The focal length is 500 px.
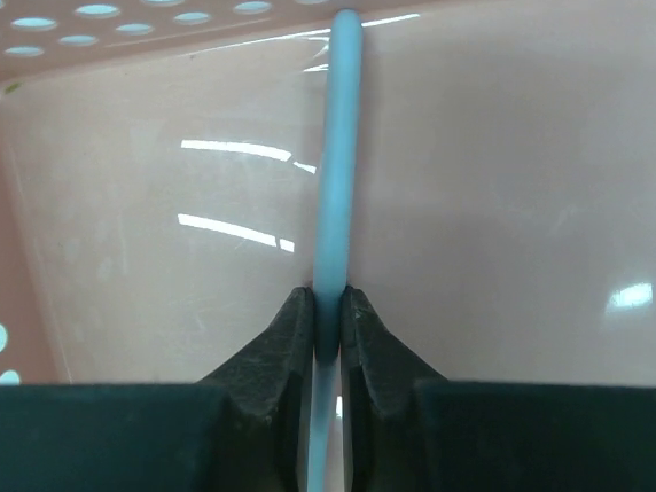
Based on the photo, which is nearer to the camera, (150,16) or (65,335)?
(150,16)

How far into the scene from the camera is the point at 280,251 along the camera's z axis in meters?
0.15

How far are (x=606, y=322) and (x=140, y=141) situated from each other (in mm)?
143

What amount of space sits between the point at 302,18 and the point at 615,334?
0.404 ft

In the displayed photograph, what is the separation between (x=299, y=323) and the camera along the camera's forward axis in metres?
0.11

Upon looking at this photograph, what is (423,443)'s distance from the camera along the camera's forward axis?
3.4 cm

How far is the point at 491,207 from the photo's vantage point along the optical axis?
13.7cm

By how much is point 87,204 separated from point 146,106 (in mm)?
35

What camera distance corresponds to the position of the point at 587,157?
131 mm

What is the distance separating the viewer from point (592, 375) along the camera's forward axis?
144 millimetres

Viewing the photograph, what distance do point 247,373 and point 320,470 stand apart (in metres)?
0.08

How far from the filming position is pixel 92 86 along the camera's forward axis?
141mm

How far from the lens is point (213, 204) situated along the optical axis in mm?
144

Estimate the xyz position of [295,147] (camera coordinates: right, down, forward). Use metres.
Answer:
(-0.009, -0.027, 0.138)

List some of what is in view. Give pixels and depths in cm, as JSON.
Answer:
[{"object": "light-blue toothbrush handle", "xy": [337, 157], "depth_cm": 12.9}]

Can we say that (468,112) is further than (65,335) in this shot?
No

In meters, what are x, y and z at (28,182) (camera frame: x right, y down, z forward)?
(-0.091, -0.019, 0.151)

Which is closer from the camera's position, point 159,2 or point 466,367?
point 159,2
